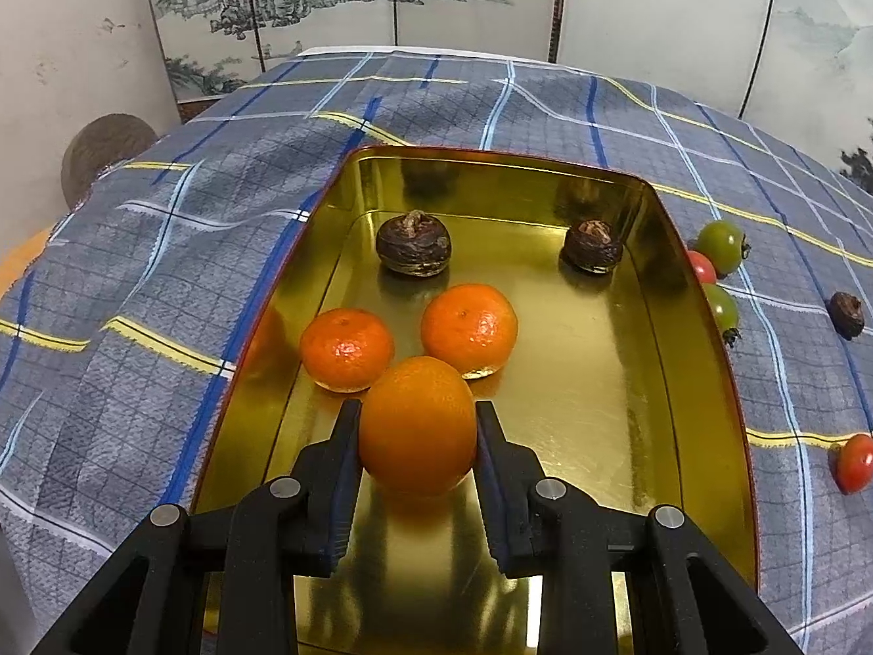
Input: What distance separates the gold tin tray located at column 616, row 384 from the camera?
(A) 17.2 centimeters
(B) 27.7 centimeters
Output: (A) 17.2 centimeters
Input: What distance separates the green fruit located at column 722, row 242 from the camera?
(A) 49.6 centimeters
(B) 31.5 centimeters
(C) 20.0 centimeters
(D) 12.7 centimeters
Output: (C) 20.0 centimeters
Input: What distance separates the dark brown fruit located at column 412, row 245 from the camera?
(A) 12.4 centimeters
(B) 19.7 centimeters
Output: (B) 19.7 centimeters
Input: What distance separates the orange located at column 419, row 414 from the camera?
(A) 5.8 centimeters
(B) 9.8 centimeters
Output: (B) 9.8 centimeters
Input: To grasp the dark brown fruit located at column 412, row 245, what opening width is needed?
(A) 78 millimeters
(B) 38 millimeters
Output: (B) 38 millimeters
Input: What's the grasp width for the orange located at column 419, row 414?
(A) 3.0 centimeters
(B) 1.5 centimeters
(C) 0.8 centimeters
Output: (A) 3.0 centimeters
